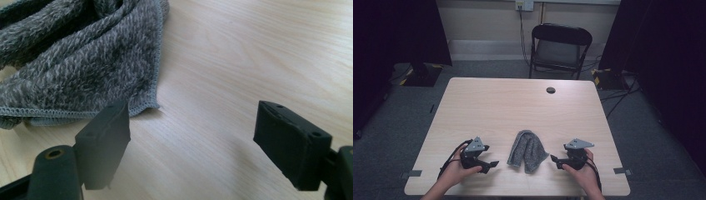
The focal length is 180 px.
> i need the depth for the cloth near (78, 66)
Around 12.4 centimetres.
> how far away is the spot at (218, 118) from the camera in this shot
Around 13.3 centimetres.
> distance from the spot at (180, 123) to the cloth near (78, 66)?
Around 8.1 centimetres.
